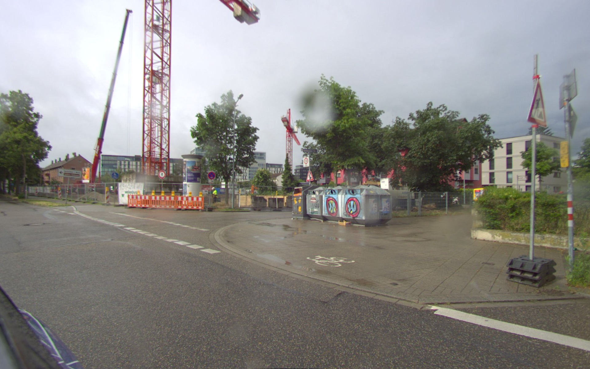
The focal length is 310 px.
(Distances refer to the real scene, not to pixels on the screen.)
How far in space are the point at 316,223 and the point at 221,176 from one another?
13.2m

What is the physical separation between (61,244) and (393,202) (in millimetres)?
11210

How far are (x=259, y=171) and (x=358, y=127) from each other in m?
50.9

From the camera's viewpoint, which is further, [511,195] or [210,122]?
[210,122]

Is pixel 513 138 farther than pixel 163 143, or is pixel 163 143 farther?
pixel 513 138

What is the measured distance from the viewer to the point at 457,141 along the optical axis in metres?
19.7

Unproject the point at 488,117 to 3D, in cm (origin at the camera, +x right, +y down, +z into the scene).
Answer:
(1224, -399, 1894)

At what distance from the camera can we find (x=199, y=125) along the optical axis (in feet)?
77.8

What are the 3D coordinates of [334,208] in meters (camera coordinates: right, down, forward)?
(1.96, 1.09, 13.80)

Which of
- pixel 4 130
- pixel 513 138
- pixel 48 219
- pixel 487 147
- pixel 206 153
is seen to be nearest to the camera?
pixel 48 219

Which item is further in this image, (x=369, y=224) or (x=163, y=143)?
(x=163, y=143)

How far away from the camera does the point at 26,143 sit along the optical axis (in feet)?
147

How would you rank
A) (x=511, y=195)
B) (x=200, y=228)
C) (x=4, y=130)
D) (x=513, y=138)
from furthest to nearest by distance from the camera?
(x=513, y=138)
(x=4, y=130)
(x=200, y=228)
(x=511, y=195)

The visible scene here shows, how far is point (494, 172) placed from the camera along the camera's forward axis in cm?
6613

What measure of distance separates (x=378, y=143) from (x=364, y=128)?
9.65 m

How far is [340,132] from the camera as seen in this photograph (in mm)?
16490

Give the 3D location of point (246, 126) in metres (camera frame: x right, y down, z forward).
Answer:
(-3.53, -4.50, 24.92)

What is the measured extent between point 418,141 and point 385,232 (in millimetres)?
12590

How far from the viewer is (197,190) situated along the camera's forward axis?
79.5ft

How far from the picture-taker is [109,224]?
12030 millimetres

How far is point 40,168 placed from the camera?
53.0 m

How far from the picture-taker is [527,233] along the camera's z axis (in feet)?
26.1

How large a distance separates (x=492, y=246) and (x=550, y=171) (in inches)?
1133
